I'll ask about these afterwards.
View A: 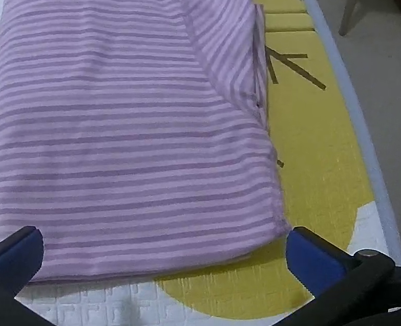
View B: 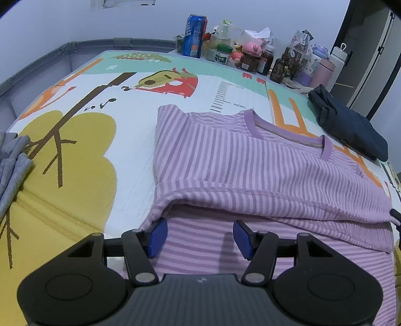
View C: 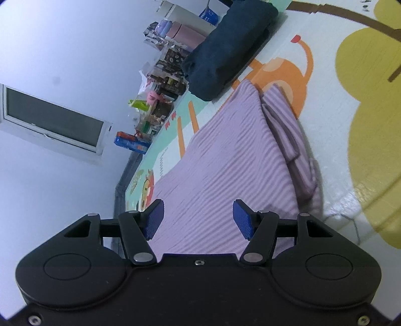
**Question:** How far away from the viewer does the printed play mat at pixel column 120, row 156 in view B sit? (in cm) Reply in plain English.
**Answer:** I'd say 21.8 centimeters.

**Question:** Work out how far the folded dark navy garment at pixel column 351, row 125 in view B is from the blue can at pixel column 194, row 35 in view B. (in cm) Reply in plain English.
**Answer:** Best guess: 53.2 centimeters.

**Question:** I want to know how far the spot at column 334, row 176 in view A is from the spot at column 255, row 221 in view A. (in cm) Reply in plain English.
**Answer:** It comes to 10.5 centimeters.

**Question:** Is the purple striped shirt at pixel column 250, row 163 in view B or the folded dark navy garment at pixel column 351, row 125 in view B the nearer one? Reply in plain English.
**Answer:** The purple striped shirt is closest.

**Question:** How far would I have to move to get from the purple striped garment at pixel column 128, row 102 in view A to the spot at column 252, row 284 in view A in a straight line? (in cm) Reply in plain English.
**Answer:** ~16.2 centimeters

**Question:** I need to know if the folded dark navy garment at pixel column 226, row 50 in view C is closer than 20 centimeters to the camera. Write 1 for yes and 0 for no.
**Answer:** 0

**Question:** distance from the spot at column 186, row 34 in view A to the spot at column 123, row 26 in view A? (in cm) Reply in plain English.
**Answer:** 5.4 centimeters or so.

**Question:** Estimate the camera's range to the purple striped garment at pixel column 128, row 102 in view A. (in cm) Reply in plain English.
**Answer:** Roughly 27.2 centimeters.

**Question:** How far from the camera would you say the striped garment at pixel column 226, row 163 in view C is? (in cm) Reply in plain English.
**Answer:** About 26.4 centimeters from the camera.

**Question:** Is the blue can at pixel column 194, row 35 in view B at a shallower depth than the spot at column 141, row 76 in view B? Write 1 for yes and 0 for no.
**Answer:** 0

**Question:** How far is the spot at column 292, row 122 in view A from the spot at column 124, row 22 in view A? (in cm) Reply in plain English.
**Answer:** Close to 17.0 centimeters.

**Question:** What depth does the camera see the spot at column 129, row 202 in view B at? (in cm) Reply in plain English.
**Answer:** Depth: 18.1 centimeters.

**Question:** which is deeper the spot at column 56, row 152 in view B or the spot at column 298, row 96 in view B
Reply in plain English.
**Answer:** The spot at column 298, row 96 in view B is deeper.

